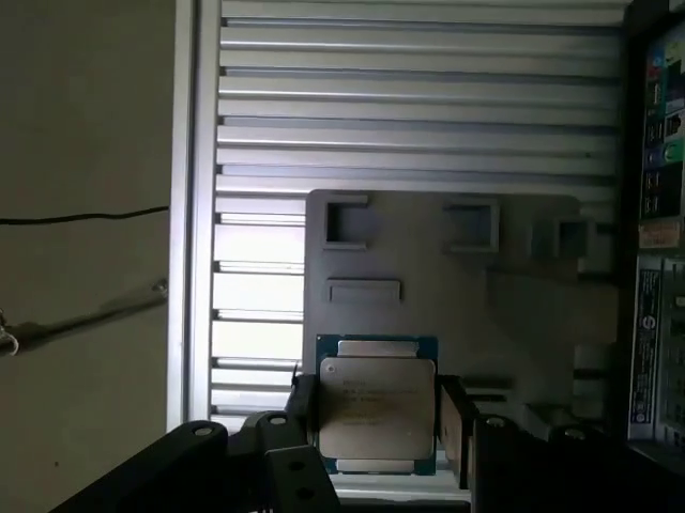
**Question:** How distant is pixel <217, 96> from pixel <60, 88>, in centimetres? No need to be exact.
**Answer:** 115cm

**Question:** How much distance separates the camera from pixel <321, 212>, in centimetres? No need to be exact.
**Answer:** 30cm

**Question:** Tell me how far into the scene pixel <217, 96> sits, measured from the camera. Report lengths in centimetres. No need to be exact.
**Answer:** 34cm

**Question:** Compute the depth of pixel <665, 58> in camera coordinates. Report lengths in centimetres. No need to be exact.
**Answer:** 30cm

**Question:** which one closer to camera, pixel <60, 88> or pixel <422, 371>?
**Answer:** pixel <422, 371>

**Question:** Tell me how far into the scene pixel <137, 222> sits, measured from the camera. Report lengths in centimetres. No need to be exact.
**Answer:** 119cm

